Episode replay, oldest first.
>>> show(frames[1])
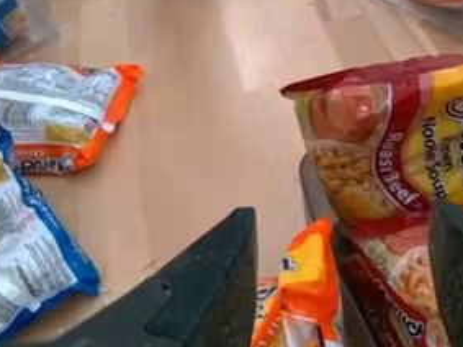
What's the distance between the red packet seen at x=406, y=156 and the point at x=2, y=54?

399 mm

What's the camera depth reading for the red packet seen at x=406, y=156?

290 mm

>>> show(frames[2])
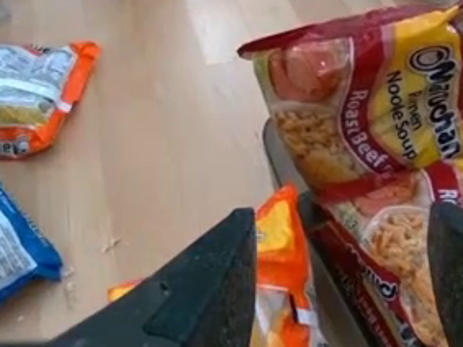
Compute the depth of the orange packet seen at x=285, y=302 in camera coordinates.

257 mm

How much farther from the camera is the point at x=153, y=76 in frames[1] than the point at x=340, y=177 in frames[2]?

190 mm

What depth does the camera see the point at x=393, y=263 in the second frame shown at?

241 mm

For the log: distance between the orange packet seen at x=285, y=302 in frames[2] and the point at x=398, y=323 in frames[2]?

54 mm

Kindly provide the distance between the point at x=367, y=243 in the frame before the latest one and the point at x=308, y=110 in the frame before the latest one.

81 mm

